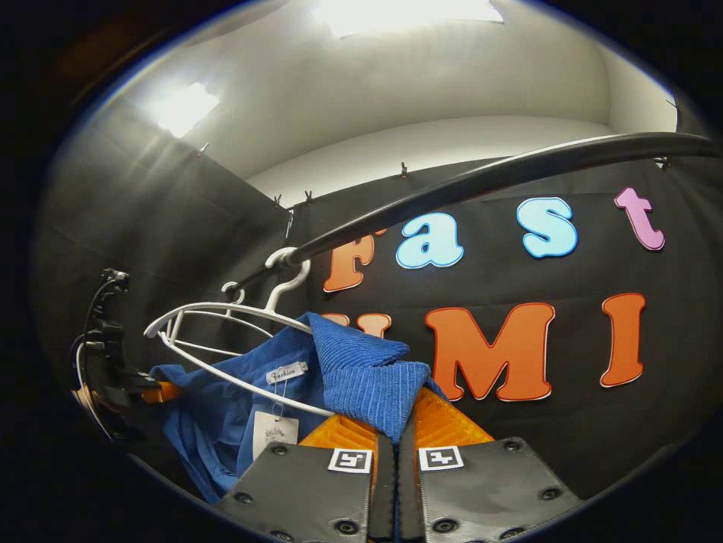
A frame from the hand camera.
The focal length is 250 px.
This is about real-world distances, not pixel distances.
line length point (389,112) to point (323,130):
68.9 cm
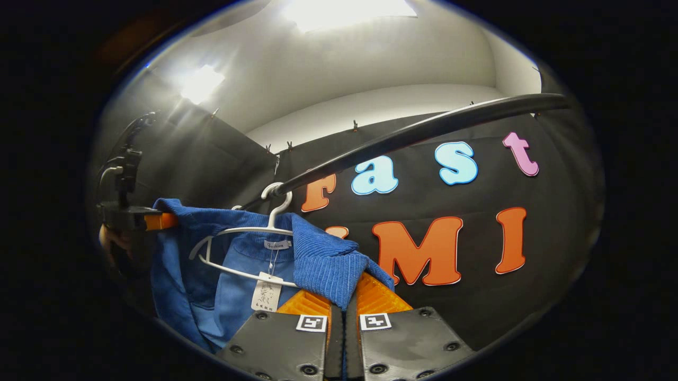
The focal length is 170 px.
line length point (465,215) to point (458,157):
29.7 cm
